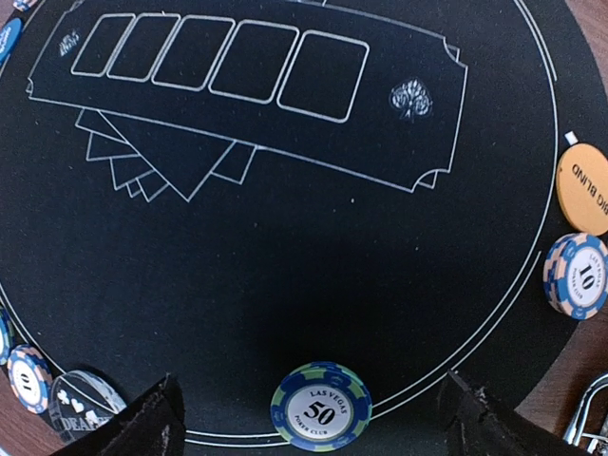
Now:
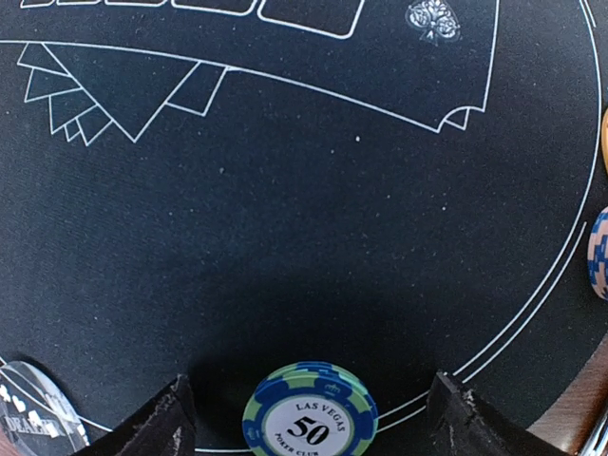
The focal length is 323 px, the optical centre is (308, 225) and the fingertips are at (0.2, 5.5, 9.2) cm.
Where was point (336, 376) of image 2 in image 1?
[339, 371]
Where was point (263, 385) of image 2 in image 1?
[287, 378]
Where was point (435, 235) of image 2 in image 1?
[411, 268]
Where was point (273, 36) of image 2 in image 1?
[289, 121]
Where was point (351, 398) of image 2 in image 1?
[350, 387]
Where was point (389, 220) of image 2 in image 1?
[377, 259]
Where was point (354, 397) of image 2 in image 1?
[353, 386]
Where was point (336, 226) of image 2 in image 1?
[338, 264]
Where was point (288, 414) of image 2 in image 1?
[304, 400]
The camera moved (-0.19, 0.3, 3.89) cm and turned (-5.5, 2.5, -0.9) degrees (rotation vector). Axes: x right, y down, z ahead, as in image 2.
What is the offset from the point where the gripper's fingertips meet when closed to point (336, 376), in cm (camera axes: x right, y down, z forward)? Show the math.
Match in image 1: (339, 371)
Lens distortion: noticeable, but triangulation still works here
Without the rotation = (339, 371) rotated by (5.5, -2.5, 0.9) degrees = (322, 335)
Parallax in y = 335 - 376 = -41 px
Pixels from centre = 335 - 225 = 110 px
Depth = (focal length · move down - pixels from centre · move ahead) / parallax = (323 · 0.3 - 110 · 3.89) / (-41) = (96.9 - 427.9) / (-41) = -331 / (-41) = 8.1 cm
Right of the camera ≈ 0.8 cm
Down from the camera ≈ 4.1 cm
From the fingertips = (right, down, depth) - fingertips = (0.8, 4.1, 8.1) - (0.2, 5.5, 9.2) = (0.6, -1.4, -1.1) cm
Between the fingers? maybe
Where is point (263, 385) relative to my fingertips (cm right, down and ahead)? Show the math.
Match in image 1: (287, 378)
Lens distortion: noticeable, but triangulation still works here
Without the rotation = (287, 378) rotated by (5.5, -2.5, 0.9) degrees = (272, 342)
Parallax in y = 342 - 385 = -43 px
Pixels from centre = 342 - 225 = 117 px
Depth = (focal length · move down - pixels from centre · move ahead) / parallax = (323 · 0.3 - 117 · 3.89) / (-43) = (96.9 - 455.13) / (-43) = -358.23 / (-43) = 8.3 cm
Right of the camera ≈ -1.3 cm
Down from the camera ≈ 4.5 cm
From the fingertips = (right, down, depth) - fingertips = (-1.3, 4.5, 8.3) - (0.2, 5.5, 9.2) = (-1.5, -1.0, -0.9) cm
Between the fingers? maybe
